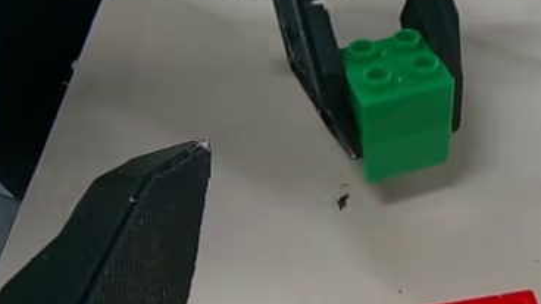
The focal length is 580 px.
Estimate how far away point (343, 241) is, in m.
0.195
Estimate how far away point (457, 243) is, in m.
0.192
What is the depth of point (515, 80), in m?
0.242
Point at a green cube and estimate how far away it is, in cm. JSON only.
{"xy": [400, 84], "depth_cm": 17.6}
